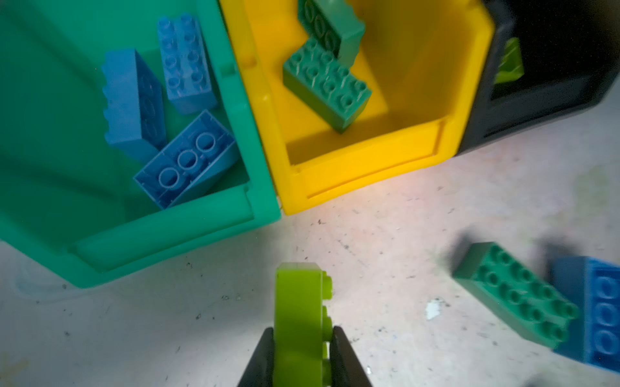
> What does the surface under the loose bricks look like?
It's a pale, flat surface with scuffs and small marks on it.
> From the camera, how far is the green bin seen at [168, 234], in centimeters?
Relative to the camera, the green bin seen at [168, 234] sits at a depth of 12.1 centimetres.
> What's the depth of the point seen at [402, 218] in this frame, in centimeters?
The distance between the lens and the point seen at [402, 218] is 17.0 centimetres.
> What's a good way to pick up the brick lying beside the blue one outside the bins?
Grip it gently by its sides
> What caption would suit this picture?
A gripper holds a lime green toy brick while bricks are sorted by colour into bins.
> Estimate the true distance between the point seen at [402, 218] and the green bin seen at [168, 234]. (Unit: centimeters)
The distance from the point seen at [402, 218] to the green bin seen at [168, 234] is 16.1 centimetres.
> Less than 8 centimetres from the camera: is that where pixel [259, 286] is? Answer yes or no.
no
